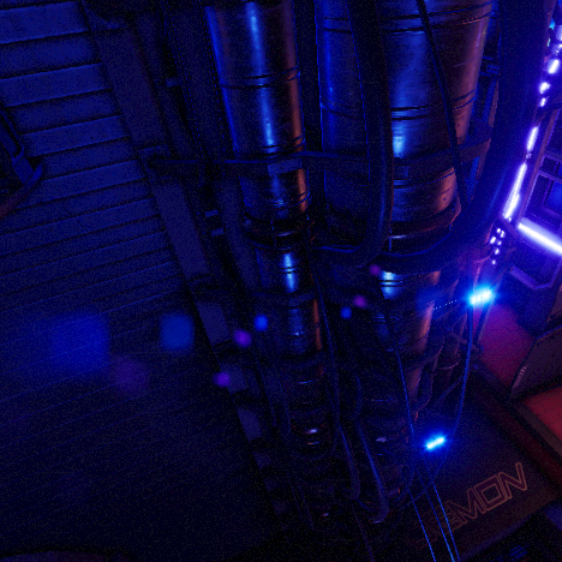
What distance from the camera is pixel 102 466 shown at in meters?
8.28

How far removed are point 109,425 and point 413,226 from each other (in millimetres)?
6858

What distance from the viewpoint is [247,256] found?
626 centimetres

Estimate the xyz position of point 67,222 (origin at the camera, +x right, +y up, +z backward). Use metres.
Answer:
(-2.77, 0.73, -5.39)

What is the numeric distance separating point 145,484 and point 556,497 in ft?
49.6

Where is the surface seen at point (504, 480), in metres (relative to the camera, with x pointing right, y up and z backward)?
(9.24, -8.23, -14.42)

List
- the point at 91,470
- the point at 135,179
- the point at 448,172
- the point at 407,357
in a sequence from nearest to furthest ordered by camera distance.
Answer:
1. the point at 448,172
2. the point at 135,179
3. the point at 407,357
4. the point at 91,470

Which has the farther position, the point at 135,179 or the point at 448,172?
the point at 135,179

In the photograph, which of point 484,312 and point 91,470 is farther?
point 484,312

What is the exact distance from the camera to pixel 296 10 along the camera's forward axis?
4.68 m

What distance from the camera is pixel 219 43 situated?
398 centimetres

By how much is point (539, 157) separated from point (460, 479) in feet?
41.2

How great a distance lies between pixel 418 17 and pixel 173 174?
9.65 ft

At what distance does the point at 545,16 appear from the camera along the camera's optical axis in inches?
73.1

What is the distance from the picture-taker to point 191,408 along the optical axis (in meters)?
8.26

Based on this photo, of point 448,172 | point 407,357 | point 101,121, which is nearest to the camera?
point 448,172

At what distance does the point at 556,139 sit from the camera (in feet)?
48.0

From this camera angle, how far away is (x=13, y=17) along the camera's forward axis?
166 inches

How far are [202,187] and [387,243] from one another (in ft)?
8.29

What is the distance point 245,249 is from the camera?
20.2 feet

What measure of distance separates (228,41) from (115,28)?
1.16 m

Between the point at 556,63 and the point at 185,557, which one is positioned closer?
the point at 185,557

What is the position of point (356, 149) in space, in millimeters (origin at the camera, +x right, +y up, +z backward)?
(834, 1403, -4269)
